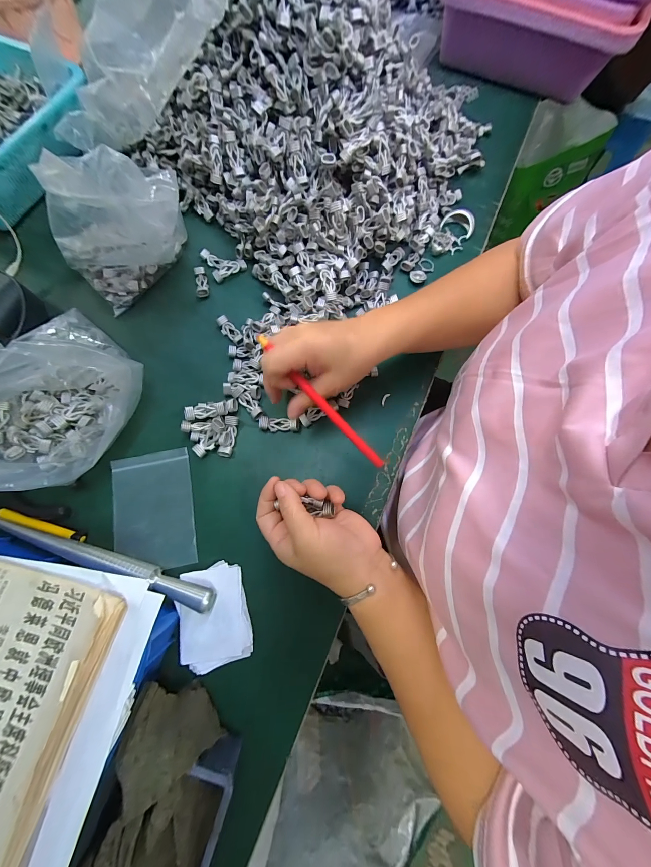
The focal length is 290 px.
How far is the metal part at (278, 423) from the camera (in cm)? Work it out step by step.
Edge pixels: (258, 422), (299, 427)
Real span across the line of sight ≈ 4.7 cm
Span in pixels = √((299 - 258)² + (427 - 422)²) = 41 px
Distance = focal length · real span / span in pixels = 290 · 4.7 / 41 = 33.2 cm
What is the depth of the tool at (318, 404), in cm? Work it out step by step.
Edge pixels: (257, 335), (382, 468)
Real span across the line of sight ≈ 17.5 cm
Span in pixels = √((382 - 257)² + (468 - 335)²) = 183 px
Distance = focal length · real span / span in pixels = 290 · 17.5 / 183 = 27.7 cm
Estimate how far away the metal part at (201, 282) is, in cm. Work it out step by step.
Edge pixels: (200, 266), (203, 299)
Real span across the line of sight ≈ 4.3 cm
Span in pixels = √((203 - 200)² + (299 - 266)²) = 33 px
Distance = focal length · real span / span in pixels = 290 · 4.3 / 33 = 37.8 cm
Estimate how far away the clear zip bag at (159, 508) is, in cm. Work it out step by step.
Edge pixels: (163, 451), (163, 569)
Real span across the line of sight ≈ 12.4 cm
Span in pixels = 569 - 451 = 118 px
Distance = focal length · real span / span in pixels = 290 · 12.4 / 118 = 30.5 cm
